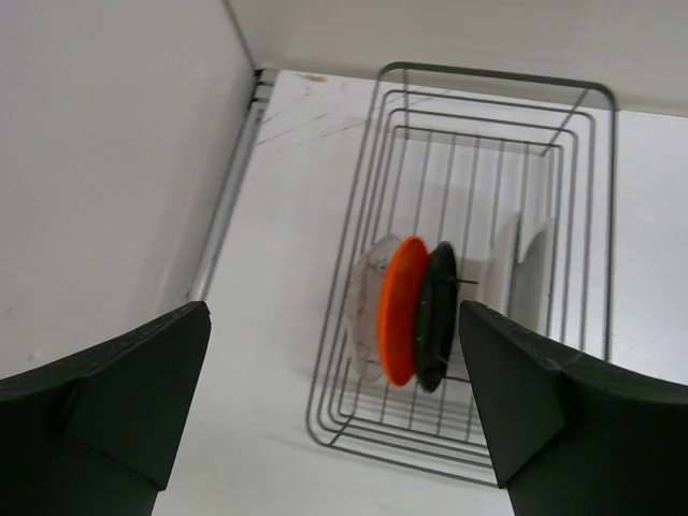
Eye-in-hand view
[INFO] 3D dist the surface at (364, 119) to the surface at (219, 298): 30.5 centimetres
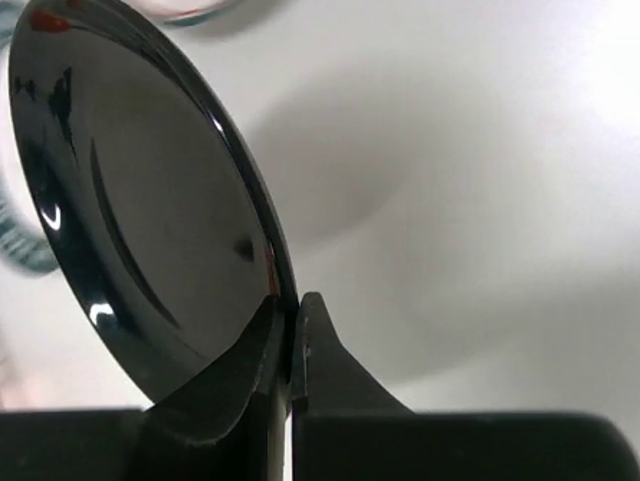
[INFO] 3D dist the surface at (614, 353) to the surface at (476, 6): 14.1 centimetres
